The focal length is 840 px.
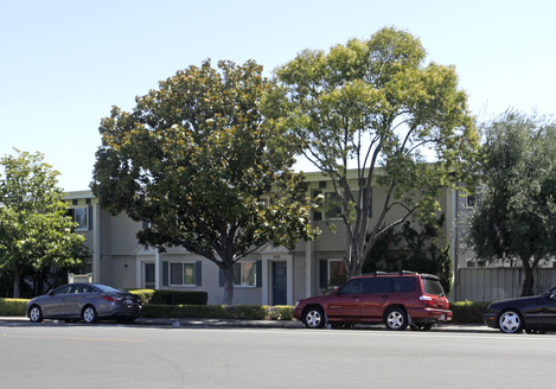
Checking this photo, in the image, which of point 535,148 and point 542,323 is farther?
point 535,148

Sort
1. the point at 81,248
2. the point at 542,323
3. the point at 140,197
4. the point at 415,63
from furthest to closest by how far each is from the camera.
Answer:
the point at 81,248 → the point at 140,197 → the point at 415,63 → the point at 542,323

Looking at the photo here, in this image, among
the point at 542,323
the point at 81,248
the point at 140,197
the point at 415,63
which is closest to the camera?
the point at 542,323

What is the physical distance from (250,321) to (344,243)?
22.5 feet

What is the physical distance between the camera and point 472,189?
90.1 ft

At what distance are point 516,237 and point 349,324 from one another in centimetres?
571

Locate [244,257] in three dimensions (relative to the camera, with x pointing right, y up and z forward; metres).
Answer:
(-1.46, -2.78, 36.63)

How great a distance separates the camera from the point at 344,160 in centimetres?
2656

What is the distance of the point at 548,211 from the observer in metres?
25.2

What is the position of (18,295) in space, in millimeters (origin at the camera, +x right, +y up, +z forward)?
(-12209, -4770, 39007)

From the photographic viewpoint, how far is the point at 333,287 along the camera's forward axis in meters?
31.8

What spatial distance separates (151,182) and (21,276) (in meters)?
12.6

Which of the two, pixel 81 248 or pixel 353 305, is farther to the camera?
pixel 81 248

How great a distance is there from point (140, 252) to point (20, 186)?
6414mm

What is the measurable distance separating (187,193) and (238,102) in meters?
4.07

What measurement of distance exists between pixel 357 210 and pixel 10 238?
17173 mm

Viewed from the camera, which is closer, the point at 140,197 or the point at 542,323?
the point at 542,323

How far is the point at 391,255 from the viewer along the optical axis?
3142 centimetres

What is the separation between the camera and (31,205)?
3752cm

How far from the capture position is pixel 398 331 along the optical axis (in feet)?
73.3

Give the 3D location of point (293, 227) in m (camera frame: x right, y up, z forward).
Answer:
(0.54, -1.15, 29.48)

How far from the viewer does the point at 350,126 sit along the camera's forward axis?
2552cm

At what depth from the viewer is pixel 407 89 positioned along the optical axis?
2483 cm
